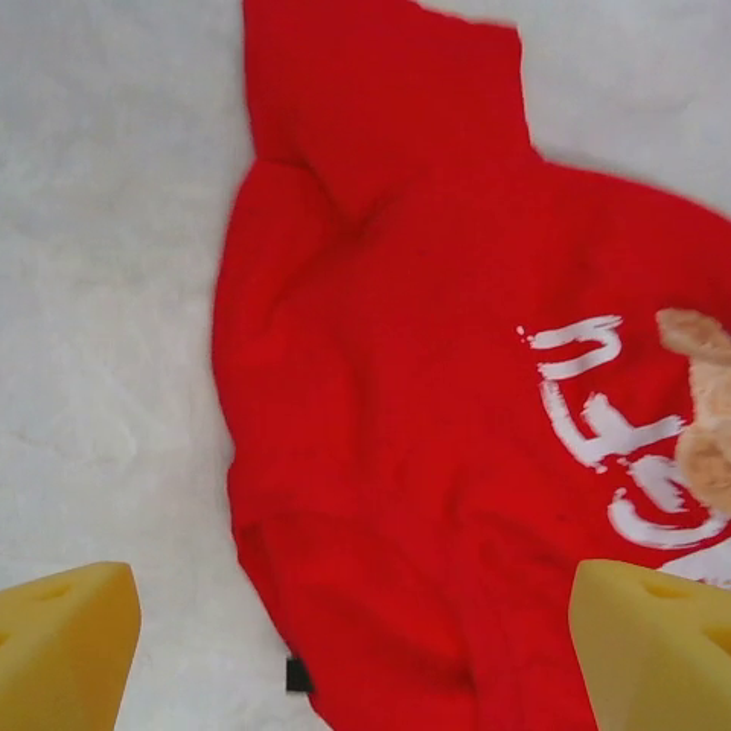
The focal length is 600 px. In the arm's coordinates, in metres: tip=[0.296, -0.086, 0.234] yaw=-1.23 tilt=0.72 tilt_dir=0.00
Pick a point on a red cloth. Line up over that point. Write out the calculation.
Red cloth: pixel (416, 513)
Where the gripper would land: (229, 530)
Offset right in the picture ≈ 0.094 m
Offset up in the picture ≈ 0.007 m
Picture right, in the arm's axes = (cos(yaw), sin(yaw)) = (cos(-1.23), sin(-1.23)) = (0.334, -0.942)
Picture up, in the arm's axes = (-sin(yaw), cos(yaw)) = (0.942, 0.334)
Move = offset right · picture right + offset up · picture up = 0.094 · (0.334, -0.942) + 0.007 · (0.942, 0.334) = (0.038, -0.086) m
Target = tip + move = (0.296, -0.086) + (0.038, -0.086) = (0.334, -0.172) m
Length of the move = √(0.038² + (-0.086)²) = 0.094 m
Lined up already (within 0.02 m)? 0.094 ≥ 0.02, so no
